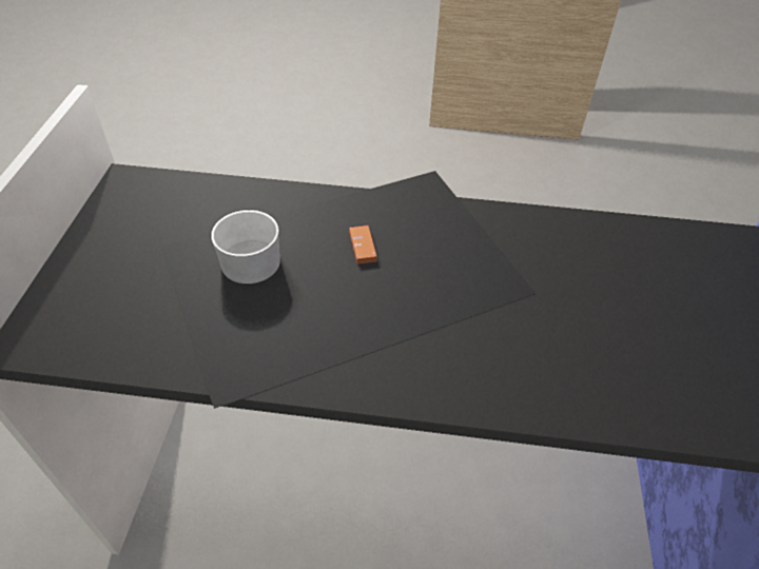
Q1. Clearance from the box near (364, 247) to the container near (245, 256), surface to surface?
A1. Approx. 13.8 cm

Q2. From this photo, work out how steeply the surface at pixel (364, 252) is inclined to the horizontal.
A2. Approx. 2°

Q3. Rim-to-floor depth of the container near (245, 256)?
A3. Approx. 6.9 cm

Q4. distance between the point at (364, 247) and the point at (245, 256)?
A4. Approx. 22.6 cm

